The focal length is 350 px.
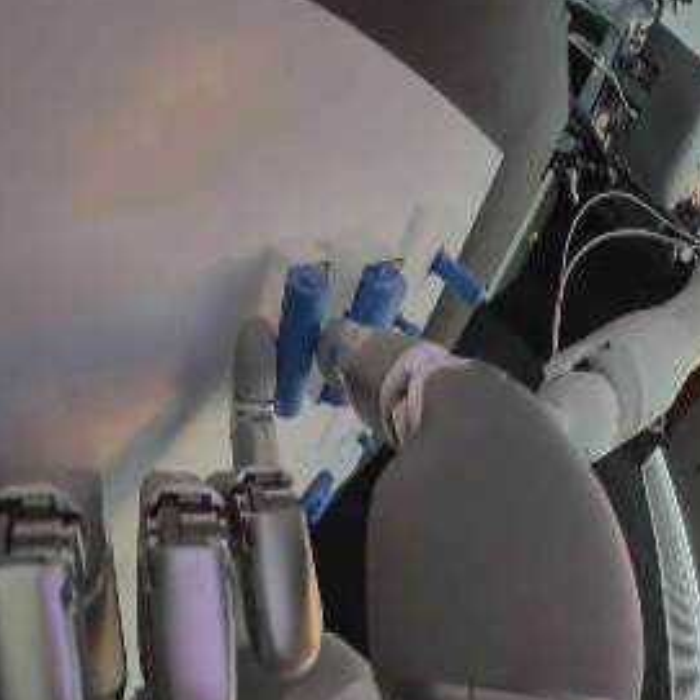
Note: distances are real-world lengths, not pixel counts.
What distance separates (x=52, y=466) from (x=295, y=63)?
0.388 feet

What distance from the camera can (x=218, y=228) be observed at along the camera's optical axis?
0.322 ft

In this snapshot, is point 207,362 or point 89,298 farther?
point 207,362

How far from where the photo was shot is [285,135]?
10.3 centimetres

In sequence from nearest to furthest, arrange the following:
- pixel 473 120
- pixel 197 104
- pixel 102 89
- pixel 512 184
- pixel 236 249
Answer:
pixel 102 89, pixel 197 104, pixel 236 249, pixel 473 120, pixel 512 184

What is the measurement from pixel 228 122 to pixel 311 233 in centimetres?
5.5

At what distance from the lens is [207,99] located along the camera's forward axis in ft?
0.251

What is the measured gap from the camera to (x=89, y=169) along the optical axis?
6.0 cm

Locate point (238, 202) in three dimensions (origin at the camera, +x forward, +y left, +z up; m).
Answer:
(0.100, 0.032, 0.036)

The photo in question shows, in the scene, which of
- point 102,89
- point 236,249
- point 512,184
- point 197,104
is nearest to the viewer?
point 102,89

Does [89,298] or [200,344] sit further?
[200,344]

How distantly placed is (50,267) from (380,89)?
0.402 feet

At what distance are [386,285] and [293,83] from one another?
76 mm

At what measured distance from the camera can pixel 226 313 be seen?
117 mm

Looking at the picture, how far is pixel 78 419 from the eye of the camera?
8.0cm

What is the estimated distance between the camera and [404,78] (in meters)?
0.136

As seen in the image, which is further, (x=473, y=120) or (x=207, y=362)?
(x=473, y=120)

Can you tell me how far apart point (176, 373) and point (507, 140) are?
13.33 inches

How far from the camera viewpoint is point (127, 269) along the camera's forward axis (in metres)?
0.078

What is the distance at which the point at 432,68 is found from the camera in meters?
0.148

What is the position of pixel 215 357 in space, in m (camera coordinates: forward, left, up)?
(0.123, 0.049, -0.001)

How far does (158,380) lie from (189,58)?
77 millimetres

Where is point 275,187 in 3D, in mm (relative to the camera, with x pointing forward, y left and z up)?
(109, 23, 43)
